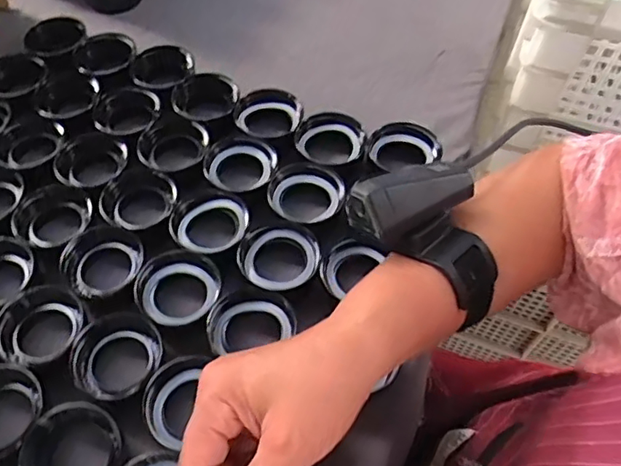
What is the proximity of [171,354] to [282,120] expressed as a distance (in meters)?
0.268

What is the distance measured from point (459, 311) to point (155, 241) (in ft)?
0.916

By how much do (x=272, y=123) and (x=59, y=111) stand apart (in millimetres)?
224

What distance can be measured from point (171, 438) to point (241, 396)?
0.146 m

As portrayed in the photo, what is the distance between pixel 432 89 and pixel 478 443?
37.3cm

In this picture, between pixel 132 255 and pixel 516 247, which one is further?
pixel 132 255

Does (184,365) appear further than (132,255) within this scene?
No

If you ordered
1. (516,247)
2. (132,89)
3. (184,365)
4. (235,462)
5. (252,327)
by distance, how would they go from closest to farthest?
(235,462) → (516,247) → (184,365) → (252,327) → (132,89)

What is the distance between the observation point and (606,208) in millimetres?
333

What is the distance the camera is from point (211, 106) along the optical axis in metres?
0.595

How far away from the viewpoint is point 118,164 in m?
0.541

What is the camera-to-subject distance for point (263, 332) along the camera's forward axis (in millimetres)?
445

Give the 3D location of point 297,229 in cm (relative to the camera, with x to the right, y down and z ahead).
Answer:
(-1.2, -0.2, 48.0)

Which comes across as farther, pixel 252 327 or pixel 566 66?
pixel 566 66

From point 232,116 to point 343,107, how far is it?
133 mm

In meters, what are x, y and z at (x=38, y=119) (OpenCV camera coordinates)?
(-0.274, -0.114, 0.549)

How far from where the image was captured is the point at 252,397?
0.855 feet

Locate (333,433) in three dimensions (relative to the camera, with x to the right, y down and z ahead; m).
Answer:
(0.011, 0.096, 0.261)

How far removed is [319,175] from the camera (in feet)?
1.703

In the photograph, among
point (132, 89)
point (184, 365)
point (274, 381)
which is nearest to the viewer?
point (274, 381)

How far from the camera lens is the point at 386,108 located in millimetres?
618

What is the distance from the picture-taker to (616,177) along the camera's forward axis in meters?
0.330

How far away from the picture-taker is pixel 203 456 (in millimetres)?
260
